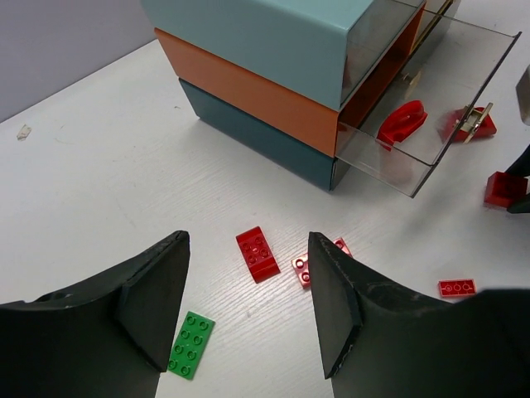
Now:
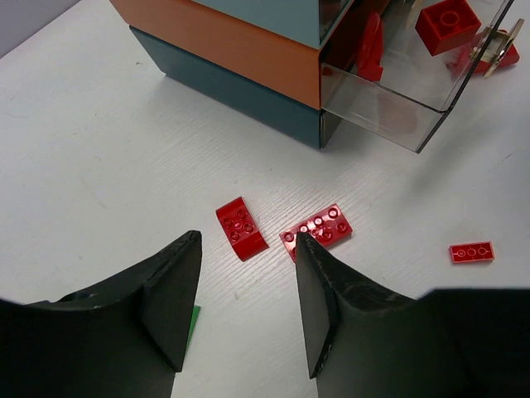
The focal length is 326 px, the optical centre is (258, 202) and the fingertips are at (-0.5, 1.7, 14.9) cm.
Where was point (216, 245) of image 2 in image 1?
[233, 267]
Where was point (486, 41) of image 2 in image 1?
[464, 116]
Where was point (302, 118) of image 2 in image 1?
[317, 164]
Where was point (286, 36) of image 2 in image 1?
[313, 99]
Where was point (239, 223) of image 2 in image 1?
[257, 248]
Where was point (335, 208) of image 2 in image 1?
[341, 242]
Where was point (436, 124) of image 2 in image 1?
[426, 175]
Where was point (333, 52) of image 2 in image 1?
[347, 114]
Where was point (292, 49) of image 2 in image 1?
[316, 109]
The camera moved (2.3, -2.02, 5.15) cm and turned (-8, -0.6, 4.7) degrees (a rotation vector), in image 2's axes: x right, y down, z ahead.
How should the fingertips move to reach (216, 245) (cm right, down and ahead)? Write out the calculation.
Same point in image 1: (233, 267)
Lens distortion: small
Corrected for the turn = (233, 267) rotated by (8, 0.6, -4.7) degrees = (240, 222)
Parallax in x = 240 - 216 = 24 px
Pixels from centre = 240 - 258 = -18 px
Depth = (focal length * move right - pixels from centre * move ahead) / parallax = (326 * 2.3 - (-18) * 5.15) / 24 = (749.8 - (-92.7)) / 24 = 842.5 / 24 = 35.1 cm
Right of the camera = (x - centre x) * depth / focal length = (216 - 258) * 35.1 / 326 = -4.5 cm
Down from the camera = (y - centre y) * depth / focal length = (245 - 202) * 35.1 / 326 = 4.6 cm
Offset = (right, down, depth) - fingertips = (-4.5, 4.6, 35.1) - (-0.5, 1.7, 14.9) = (-4.0, 2.9, 20.2) cm
Between the fingers? no
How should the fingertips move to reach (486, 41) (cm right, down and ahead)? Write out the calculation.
Same point in image 1: (464, 116)
Lens distortion: small
Corrected for the turn = (464, 116) rotated by (8, 0.6, -4.7) degrees = (470, 46)
Parallax in x = 470 - 486 = -16 px
Pixels from centre = 470 - 258 = 212 px
Depth = (focal length * move right - pixels from centre * move ahead) / parallax = (326 * 2.3 - 212 * 5.15) / (-16) = (749.8 - 1091.8) / (-16) = -342 / (-16) = 21.4 cm
Right of the camera ≈ 15.1 cm
Down from the camera ≈ -10.6 cm
Offset = (right, down, depth) - fingertips = (15.1, -10.6, 21.4) - (-0.5, 1.7, 14.9) = (15.6, -12.3, 6.5) cm
Between the fingers? no
